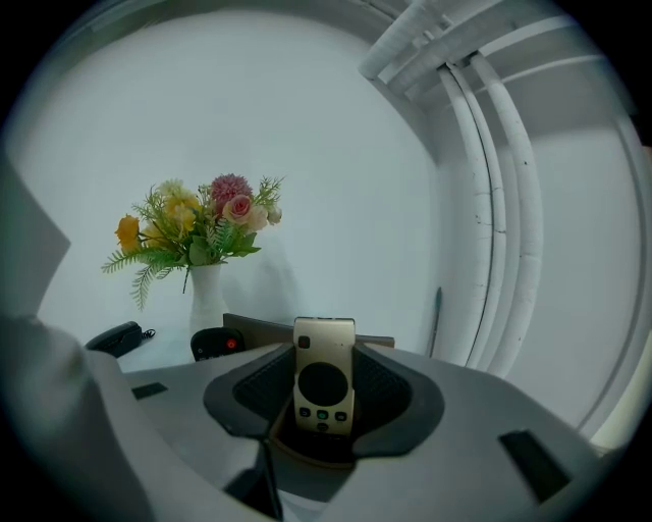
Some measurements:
1. Which has the larger distance to the camera, the surface at <368, 197> or the pale gold remote control seen at <324, 383>? Use a full sentence.
Comparing the pale gold remote control seen at <324, 383> and the surface at <368, 197>, the more distant object is the surface at <368, 197>.
2. Which has the larger distance to the camera, the surface at <250, 155> or the surface at <429, 217>? Use a full sentence.
Comparing the surface at <429, 217> and the surface at <250, 155>, the more distant object is the surface at <429, 217>.
3. Which has the larger distance to the camera, the surface at <436, 352> or the surface at <251, 274>? Use a full sentence.
Comparing the surface at <251, 274> and the surface at <436, 352>, the more distant object is the surface at <436, 352>.
4. Give me the range from the camera to the surface at <330, 293>. Use a full sentence.
Seen from the camera, the surface at <330, 293> lies at a depth of 54 centimetres.
